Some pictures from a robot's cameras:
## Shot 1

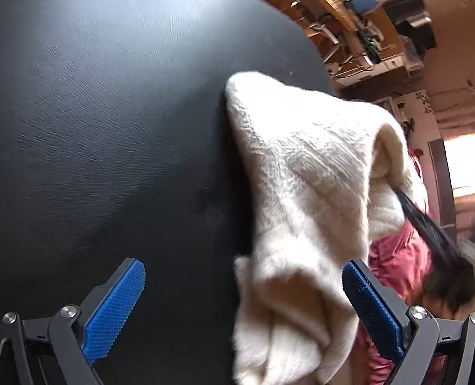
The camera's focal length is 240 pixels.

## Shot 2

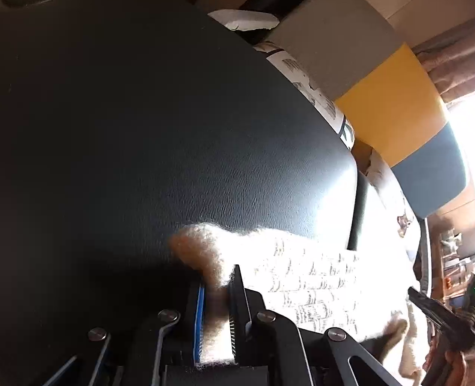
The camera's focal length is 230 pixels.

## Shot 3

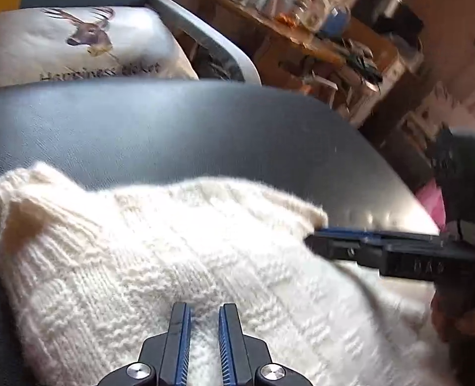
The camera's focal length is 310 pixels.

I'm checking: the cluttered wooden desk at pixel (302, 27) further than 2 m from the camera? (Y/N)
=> N
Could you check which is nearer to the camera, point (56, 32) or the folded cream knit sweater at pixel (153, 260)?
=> folded cream knit sweater at pixel (153, 260)
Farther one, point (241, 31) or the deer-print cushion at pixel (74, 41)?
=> point (241, 31)
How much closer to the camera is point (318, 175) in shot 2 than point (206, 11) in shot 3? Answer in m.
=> 0.846
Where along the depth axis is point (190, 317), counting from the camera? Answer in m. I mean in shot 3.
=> 0.113
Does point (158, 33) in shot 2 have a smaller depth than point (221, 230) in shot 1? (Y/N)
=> N
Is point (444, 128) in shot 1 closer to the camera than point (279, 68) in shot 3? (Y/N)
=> N
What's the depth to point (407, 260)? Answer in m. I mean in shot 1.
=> 0.698
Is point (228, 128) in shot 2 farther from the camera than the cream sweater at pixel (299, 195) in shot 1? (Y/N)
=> Y
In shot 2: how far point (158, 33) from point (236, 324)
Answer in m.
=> 0.338
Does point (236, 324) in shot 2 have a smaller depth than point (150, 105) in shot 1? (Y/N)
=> Y
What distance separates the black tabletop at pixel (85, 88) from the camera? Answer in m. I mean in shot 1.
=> 0.127
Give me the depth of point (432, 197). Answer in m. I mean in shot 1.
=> 1.860
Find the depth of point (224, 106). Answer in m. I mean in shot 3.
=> 0.409
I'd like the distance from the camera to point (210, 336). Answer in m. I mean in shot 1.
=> 0.162
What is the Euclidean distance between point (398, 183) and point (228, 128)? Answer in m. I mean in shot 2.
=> 0.926
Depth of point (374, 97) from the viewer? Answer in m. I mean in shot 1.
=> 1.964
